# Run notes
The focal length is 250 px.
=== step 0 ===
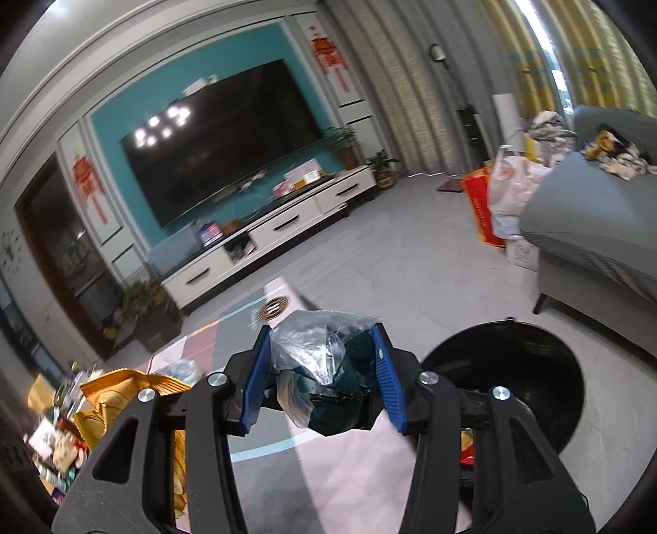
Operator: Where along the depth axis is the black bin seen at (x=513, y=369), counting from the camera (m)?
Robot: 0.3 metres
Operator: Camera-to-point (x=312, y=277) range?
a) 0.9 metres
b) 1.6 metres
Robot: b
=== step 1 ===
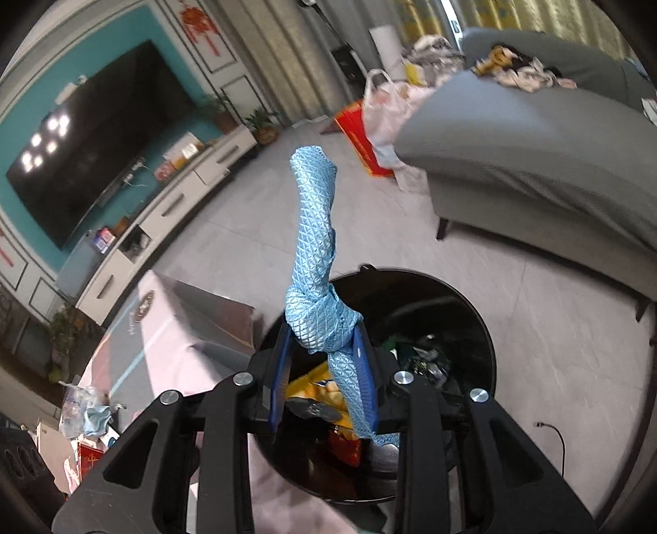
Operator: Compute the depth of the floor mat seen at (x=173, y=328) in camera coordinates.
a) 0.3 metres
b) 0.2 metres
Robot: a
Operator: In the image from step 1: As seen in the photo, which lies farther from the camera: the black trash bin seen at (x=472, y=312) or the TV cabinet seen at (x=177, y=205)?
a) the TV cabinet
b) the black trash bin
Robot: a
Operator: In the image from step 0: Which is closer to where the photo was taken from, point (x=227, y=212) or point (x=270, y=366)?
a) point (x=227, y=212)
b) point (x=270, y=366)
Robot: b
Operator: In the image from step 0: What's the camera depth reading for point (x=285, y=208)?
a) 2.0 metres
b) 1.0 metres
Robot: a
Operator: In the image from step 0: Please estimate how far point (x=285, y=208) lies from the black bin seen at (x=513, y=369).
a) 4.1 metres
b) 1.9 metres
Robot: b
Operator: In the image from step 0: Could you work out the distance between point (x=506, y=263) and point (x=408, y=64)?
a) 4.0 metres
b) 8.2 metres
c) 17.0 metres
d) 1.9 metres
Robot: d
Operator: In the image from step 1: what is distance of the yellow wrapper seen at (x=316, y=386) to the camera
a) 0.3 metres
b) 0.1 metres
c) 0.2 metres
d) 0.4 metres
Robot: a
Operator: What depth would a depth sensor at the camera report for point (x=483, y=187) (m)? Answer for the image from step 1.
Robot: 0.5 metres
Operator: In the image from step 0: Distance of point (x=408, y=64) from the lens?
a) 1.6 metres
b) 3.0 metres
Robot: a
